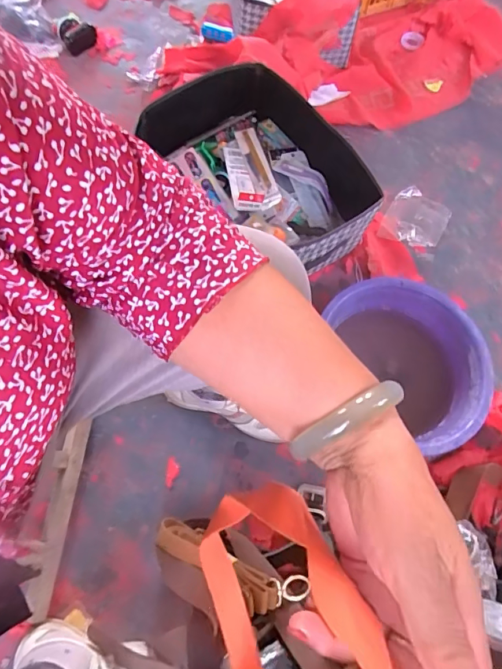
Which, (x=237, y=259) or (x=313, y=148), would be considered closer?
(x=237, y=259)

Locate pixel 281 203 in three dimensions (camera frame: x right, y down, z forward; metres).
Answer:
(0.060, -0.264, 0.864)

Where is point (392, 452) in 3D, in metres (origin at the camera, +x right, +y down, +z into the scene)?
(0.073, 0.059, 0.239)

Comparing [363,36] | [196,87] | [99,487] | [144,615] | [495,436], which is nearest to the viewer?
[144,615]

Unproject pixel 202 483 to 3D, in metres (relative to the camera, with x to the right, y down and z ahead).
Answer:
(-0.080, 0.239, 0.764)

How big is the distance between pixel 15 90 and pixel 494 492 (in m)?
0.899

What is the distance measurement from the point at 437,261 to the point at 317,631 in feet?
2.835

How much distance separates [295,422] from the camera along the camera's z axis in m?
0.268

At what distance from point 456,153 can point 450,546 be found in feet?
3.611

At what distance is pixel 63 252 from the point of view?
0.255 meters

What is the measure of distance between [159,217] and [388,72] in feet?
3.745

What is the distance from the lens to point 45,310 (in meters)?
0.273

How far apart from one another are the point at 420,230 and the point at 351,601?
86.3cm

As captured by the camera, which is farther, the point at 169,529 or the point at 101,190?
the point at 169,529

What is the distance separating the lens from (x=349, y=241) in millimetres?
852

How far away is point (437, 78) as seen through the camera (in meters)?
1.149

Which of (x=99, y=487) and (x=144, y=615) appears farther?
(x=99, y=487)

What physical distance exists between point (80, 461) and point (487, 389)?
0.667 metres

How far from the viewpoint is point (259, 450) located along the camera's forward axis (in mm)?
777

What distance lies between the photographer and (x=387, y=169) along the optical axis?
1033 mm

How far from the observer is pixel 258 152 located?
92.3 centimetres

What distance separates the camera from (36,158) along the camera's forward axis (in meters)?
0.203

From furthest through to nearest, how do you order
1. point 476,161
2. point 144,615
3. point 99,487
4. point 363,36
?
point 363,36, point 476,161, point 99,487, point 144,615
